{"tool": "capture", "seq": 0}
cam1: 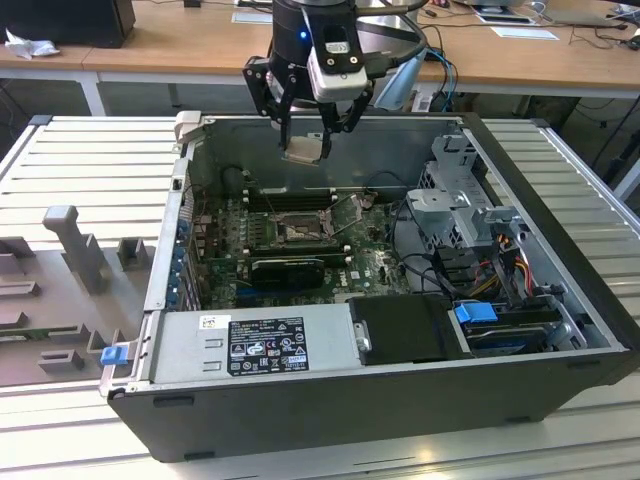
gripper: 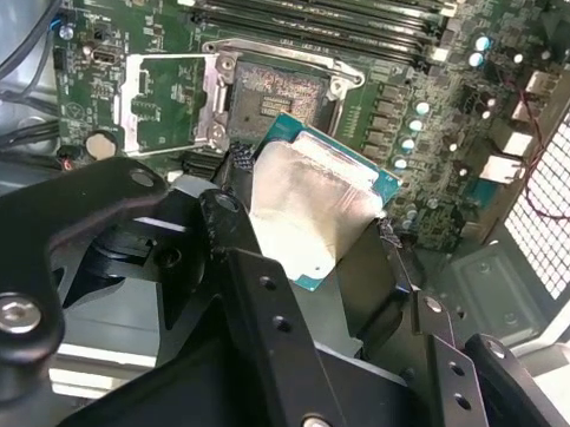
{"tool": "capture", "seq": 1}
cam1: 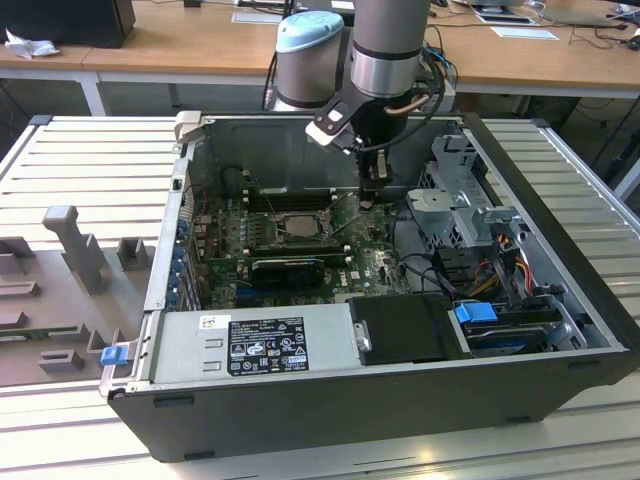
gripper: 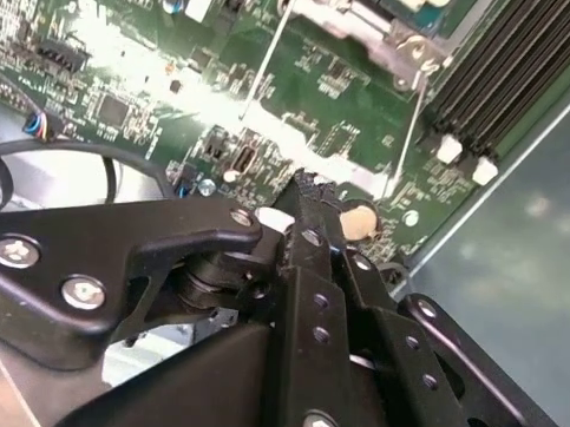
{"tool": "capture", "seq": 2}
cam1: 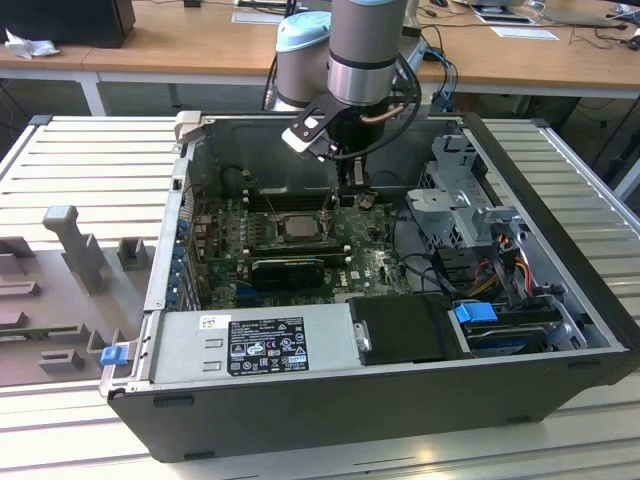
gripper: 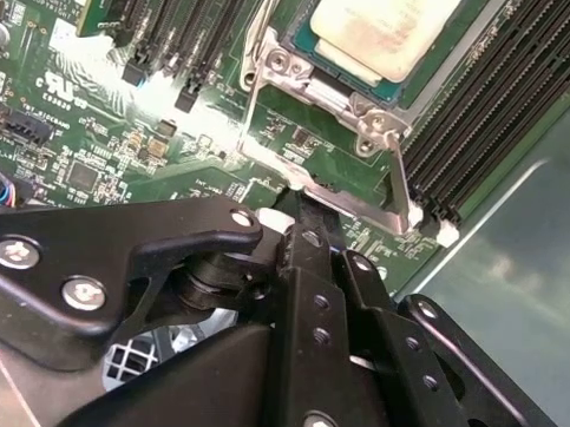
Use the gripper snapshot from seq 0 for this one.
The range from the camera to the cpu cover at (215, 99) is 12 in.
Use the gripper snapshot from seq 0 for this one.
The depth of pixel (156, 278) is 4 in.
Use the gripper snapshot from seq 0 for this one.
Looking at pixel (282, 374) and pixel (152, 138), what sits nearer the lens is pixel (282, 374).
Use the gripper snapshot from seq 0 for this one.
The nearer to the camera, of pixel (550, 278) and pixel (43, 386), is pixel (43, 386).
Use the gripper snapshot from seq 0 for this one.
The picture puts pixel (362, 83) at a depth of 12 in.
